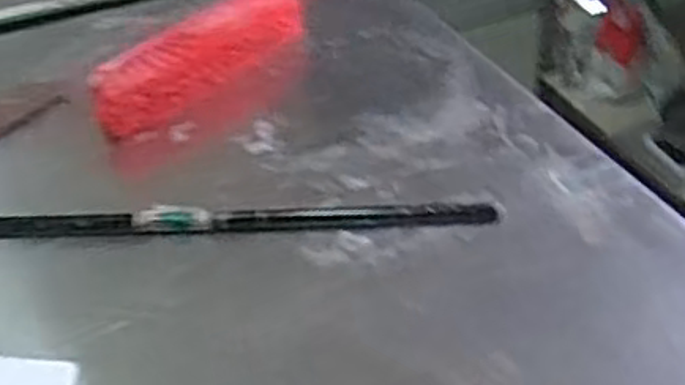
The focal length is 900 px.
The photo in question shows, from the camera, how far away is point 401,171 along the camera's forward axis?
2.648 feet

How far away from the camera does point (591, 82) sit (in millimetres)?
1985

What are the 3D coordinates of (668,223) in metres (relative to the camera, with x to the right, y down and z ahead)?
(0.267, 0.026, 0.711)

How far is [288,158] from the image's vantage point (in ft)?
2.73

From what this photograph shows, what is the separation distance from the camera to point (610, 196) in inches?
29.38

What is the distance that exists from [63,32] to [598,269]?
655 mm

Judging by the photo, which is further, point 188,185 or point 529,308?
point 188,185

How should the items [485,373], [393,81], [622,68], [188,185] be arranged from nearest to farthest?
[485,373]
[188,185]
[393,81]
[622,68]

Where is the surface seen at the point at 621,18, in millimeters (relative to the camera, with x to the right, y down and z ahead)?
(634, -398, 1973)

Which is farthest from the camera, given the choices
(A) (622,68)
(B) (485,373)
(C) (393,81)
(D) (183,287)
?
(A) (622,68)

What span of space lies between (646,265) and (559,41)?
1468mm

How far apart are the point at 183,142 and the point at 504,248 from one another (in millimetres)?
343

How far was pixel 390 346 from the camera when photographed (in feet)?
2.12

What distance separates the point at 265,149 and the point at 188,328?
0.23 m

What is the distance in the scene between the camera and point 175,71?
890 millimetres

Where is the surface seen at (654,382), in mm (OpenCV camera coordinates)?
(212, 130, 596)

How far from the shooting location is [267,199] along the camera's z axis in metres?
0.79

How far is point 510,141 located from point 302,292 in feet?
0.85

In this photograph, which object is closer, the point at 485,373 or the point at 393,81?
the point at 485,373

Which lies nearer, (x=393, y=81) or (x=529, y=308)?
(x=529, y=308)

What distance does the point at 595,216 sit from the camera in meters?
0.72

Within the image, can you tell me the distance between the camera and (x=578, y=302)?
652 mm

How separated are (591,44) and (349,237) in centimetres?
141.2
